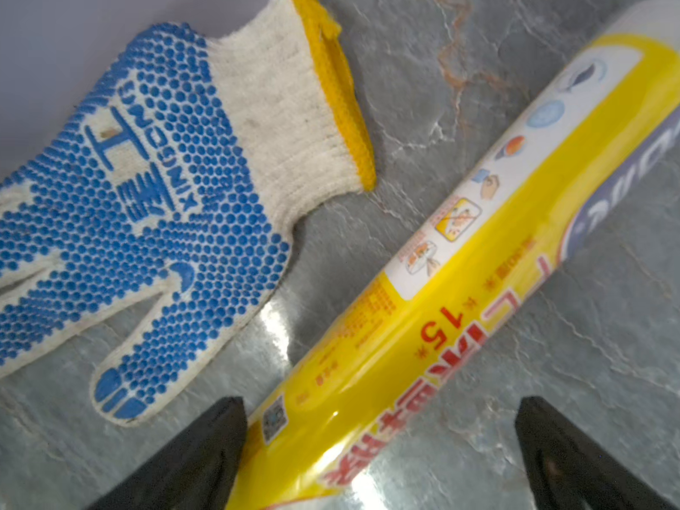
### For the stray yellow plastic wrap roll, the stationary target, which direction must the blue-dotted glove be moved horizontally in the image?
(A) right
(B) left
(A) right

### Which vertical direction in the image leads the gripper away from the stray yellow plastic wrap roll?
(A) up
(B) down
(B) down

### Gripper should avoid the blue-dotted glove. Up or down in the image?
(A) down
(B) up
(A) down

